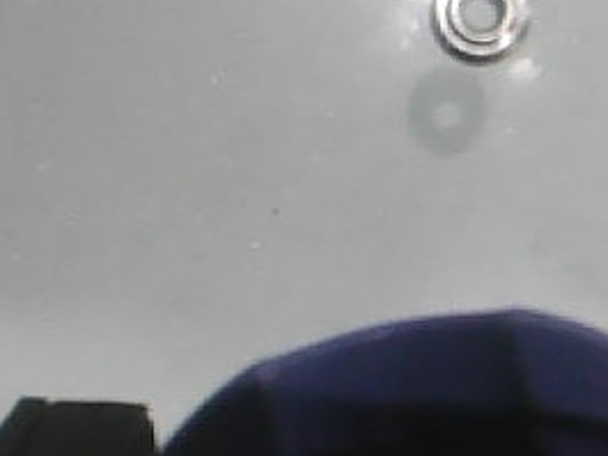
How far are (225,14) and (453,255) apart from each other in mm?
44

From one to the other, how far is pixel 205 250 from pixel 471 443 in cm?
7.3

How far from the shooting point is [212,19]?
147 mm

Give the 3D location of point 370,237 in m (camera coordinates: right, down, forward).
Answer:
(0.009, 0.001, 0.153)

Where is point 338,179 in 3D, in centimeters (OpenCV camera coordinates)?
(0.5, -0.6, 15.1)

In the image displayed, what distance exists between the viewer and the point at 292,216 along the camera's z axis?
153mm

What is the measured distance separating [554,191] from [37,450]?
79 mm

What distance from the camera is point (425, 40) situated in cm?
14.6

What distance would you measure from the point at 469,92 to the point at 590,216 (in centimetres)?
2.4

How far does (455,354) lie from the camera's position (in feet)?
0.281

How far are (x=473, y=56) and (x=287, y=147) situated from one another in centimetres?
2.7

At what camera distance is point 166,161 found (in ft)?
0.499

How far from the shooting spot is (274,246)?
15.4 cm

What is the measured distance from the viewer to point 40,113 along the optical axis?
15.2cm

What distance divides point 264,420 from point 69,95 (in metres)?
0.075

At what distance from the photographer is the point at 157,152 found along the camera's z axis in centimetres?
15.2

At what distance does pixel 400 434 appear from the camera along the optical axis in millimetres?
88

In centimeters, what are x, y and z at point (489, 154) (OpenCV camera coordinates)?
(2.5, -1.0, 14.9)
